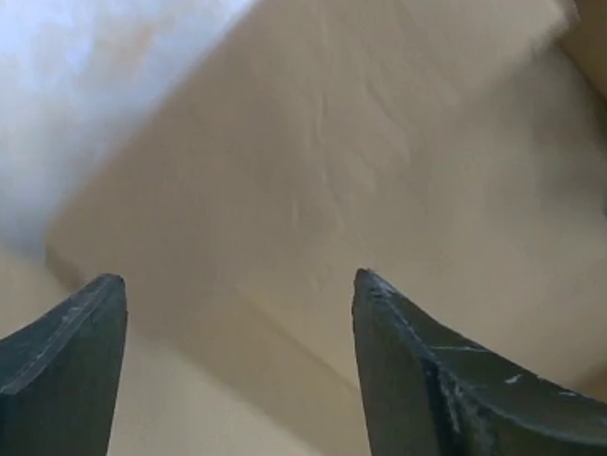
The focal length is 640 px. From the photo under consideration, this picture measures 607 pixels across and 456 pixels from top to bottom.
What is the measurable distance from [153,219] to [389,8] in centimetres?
10.0

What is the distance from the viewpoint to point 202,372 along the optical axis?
0.273 metres

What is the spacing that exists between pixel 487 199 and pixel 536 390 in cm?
20.9

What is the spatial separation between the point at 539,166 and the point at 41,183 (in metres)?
0.231

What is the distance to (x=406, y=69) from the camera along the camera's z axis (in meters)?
0.188

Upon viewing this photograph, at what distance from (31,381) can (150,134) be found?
130mm

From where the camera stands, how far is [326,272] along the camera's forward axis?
29.7cm

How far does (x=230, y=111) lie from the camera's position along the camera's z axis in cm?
19.5

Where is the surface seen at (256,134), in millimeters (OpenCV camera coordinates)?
(-15, -29, 198)

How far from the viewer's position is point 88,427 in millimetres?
110

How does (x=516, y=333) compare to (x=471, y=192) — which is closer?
(x=471, y=192)

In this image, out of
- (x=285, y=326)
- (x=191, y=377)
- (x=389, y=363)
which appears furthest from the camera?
(x=285, y=326)

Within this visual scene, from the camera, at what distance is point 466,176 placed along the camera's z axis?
0.915 feet

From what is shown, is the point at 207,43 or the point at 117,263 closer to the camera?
the point at 117,263

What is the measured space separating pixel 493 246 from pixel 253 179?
141mm

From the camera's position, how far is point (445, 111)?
19.3 centimetres

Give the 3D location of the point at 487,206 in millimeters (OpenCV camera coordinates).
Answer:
(79, -10, 287)

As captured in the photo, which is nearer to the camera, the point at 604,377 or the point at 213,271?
the point at 213,271

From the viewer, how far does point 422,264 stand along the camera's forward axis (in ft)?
0.979

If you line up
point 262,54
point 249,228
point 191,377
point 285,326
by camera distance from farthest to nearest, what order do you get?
point 285,326
point 191,377
point 249,228
point 262,54

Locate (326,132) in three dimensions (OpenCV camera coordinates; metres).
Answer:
(0.007, -0.029, 0.197)

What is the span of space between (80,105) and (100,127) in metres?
0.016

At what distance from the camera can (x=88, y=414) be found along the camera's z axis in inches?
4.34
